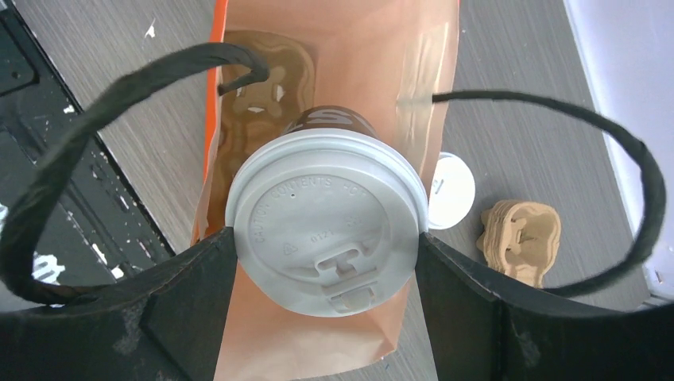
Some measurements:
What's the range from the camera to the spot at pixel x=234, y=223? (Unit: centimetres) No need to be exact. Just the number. 14
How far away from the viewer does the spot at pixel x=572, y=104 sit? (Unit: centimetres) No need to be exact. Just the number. 58
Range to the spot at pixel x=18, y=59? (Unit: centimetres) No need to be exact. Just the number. 33
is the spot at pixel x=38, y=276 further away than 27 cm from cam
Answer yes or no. yes
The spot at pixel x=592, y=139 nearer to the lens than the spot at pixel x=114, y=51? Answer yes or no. no
